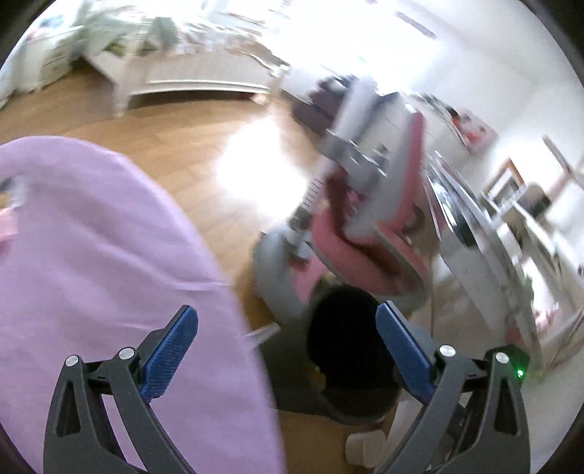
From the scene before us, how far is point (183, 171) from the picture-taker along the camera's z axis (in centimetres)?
102.3

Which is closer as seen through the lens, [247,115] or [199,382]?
[199,382]

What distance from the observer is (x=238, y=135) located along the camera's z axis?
1527mm

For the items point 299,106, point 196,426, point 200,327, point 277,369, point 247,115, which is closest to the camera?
point 196,426

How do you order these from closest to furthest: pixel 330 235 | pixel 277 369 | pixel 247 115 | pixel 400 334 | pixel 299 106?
1. pixel 400 334
2. pixel 277 369
3. pixel 330 235
4. pixel 247 115
5. pixel 299 106

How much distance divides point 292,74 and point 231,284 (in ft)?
11.153

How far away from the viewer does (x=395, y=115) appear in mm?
1968

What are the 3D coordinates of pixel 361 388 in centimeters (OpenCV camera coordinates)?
(17.9, 35.1, 43.8)

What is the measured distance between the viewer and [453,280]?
3.448ft

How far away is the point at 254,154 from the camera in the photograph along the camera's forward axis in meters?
1.467

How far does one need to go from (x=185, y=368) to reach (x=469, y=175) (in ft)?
8.467

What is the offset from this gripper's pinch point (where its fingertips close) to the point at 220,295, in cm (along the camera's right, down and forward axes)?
(-5.6, 0.8, 4.7)

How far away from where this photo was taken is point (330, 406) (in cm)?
26.0

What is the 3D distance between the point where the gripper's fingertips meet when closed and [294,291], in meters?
0.664

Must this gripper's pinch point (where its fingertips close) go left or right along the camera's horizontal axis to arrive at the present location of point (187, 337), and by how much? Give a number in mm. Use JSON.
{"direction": "left", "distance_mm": 47}

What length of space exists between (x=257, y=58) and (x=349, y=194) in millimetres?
1911

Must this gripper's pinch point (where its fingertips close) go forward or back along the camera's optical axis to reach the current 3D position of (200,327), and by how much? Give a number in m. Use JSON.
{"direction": "forward", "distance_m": 0.023}

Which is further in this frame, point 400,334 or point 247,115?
point 247,115

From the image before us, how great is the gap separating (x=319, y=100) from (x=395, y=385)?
109.72 inches

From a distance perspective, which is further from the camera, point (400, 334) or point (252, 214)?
point (252, 214)

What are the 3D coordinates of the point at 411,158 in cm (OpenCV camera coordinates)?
(26.3, -18.2, 40.1)

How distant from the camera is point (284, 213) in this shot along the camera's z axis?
48.88 inches

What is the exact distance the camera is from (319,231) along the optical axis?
649mm

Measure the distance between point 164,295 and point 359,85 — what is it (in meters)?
0.685

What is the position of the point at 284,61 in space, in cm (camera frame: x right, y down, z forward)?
(-3.1, -195.8, 182.1)

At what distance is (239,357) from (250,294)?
699mm

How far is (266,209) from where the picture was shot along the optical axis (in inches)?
46.62
